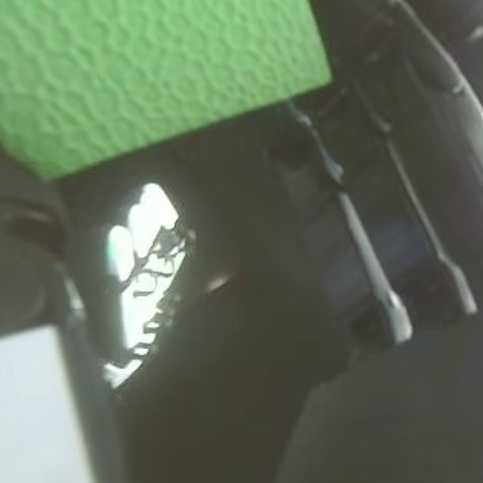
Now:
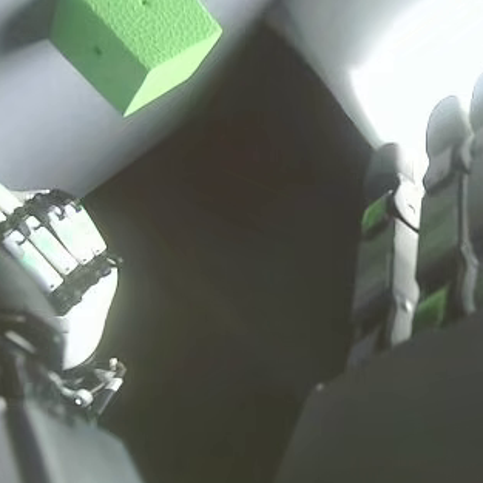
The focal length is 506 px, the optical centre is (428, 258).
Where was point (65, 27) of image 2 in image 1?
out of view
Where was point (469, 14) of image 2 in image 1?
out of view
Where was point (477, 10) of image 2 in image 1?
out of view
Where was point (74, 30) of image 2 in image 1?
out of view
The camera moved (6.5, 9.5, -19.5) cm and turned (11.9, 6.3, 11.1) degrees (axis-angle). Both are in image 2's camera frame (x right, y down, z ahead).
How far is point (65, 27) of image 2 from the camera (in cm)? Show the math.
Same point in image 1: out of view, so can't triangulate
Depth ≈ 28.4 cm
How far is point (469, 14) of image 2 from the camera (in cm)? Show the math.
Same point in image 1: out of view, so can't triangulate
Depth ≈ 52.6 cm
